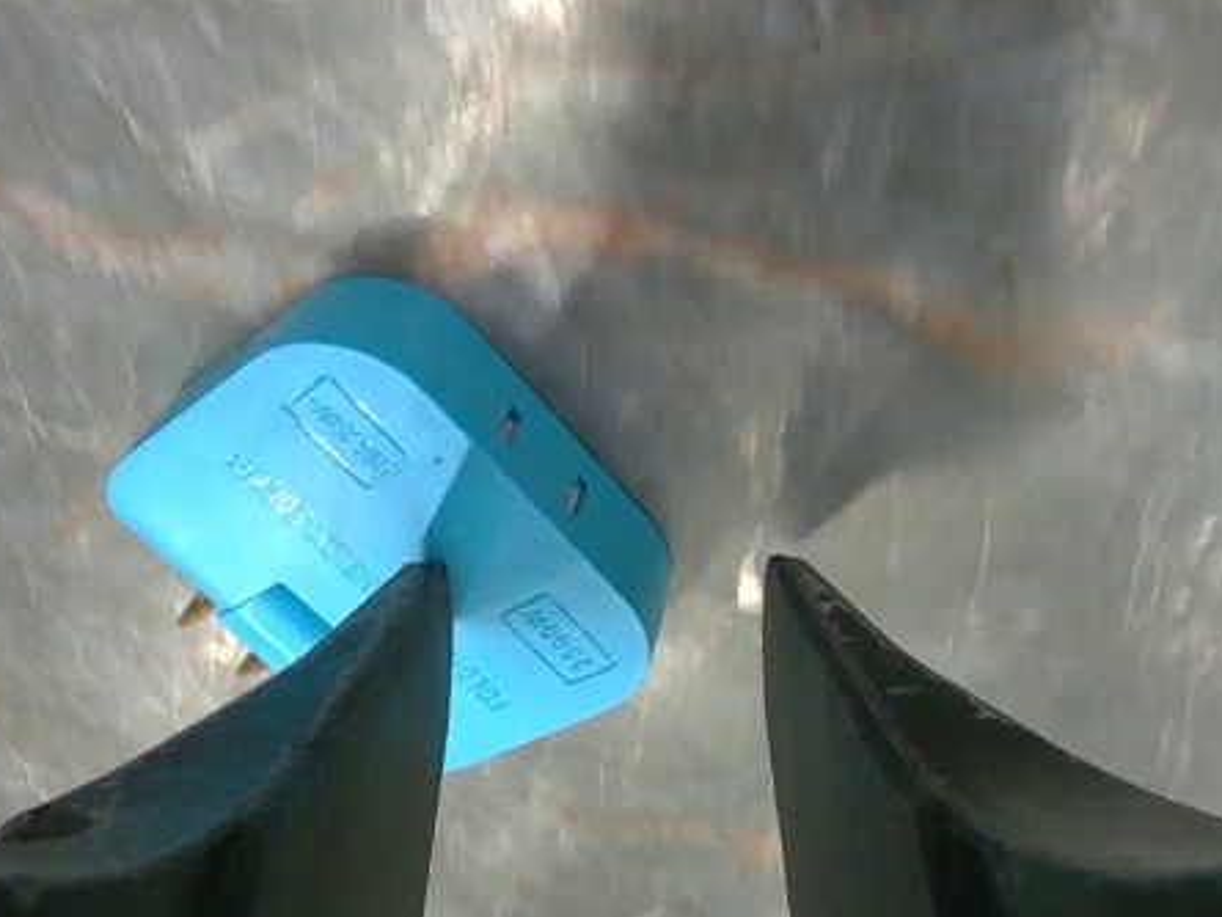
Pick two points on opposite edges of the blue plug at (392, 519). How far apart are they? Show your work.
Physical size ≈ 6.3 cm
Edge pixels: (229, 355), (587, 714)
Size in the image = sqrt((587 - 229)^2 + (714 - 355)^2) = 507 px
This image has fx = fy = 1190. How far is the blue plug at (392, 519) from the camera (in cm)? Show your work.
Depth = focal length * physical size / size in the image = 1190 * 6.3 / 507 = 14.8 cm
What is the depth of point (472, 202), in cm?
13.5
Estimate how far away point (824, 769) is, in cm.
10.5
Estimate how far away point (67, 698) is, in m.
0.211
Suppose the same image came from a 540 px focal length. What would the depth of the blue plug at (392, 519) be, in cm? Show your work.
Depth = focal length * physical size / size in the image = 540 * 6.3 / 507 = 6.7 cm
